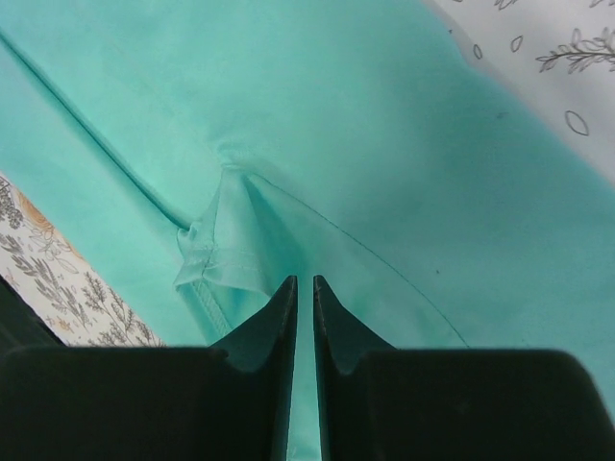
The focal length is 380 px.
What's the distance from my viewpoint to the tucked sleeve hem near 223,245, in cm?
17.0 cm

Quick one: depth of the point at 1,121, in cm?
25.0 cm

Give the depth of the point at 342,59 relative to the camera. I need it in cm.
15.8 cm

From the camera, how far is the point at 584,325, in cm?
16.1 cm

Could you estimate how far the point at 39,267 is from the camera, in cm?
29.9 cm

